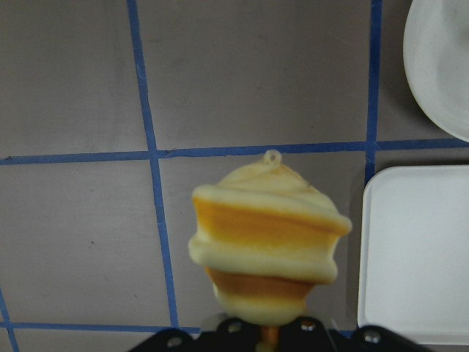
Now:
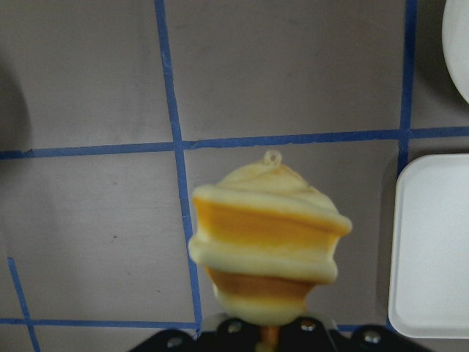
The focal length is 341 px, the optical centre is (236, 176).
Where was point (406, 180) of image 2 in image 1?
[373, 190]
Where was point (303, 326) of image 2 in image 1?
on the gripper
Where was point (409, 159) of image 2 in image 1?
[375, 170]
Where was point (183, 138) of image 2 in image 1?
[158, 148]
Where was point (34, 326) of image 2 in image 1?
[14, 329]
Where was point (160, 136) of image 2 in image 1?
[135, 145]
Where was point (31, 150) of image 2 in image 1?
[9, 157]
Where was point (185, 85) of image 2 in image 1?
[159, 96]
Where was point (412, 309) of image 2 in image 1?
[380, 314]
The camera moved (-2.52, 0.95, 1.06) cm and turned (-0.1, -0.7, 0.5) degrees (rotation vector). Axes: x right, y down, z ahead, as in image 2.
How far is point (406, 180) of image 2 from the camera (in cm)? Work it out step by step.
In image 1: (373, 190)
Lens distortion: small
With the camera's turn undone = (373, 190) rotated by (0.1, 0.7, -0.5) degrees = (378, 188)
Disparity in x = 378 - 406 = -28 px
Pixels from centre = 378 - 236 = 142 px
Depth = (focal length × move right - pixels from centre × move ahead) / disparity = (341 × (-2.52) - 142 × 1.06) / (-28) = (-859.32 - 150.52) / (-28) = -1009.84 / (-28) = 36.1 cm
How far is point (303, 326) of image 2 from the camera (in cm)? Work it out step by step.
In image 1: it moves with the camera, so can't triangulate
Depth by eye ≈ 11.2 cm
